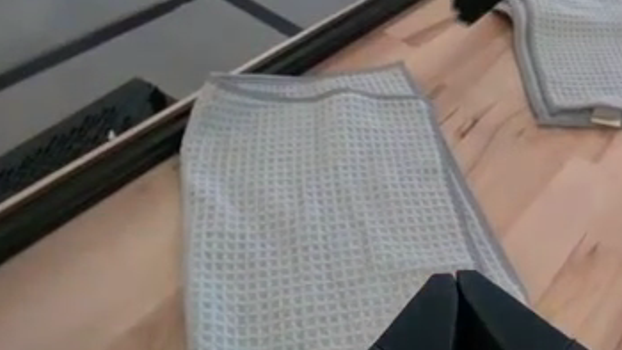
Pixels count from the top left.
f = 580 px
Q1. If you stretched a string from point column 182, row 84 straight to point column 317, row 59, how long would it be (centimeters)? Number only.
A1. 142.3

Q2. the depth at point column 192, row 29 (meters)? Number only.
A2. 2.090

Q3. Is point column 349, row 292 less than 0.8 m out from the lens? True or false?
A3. true

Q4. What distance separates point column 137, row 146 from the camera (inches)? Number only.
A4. 17.2

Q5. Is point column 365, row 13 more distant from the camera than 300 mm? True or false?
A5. true

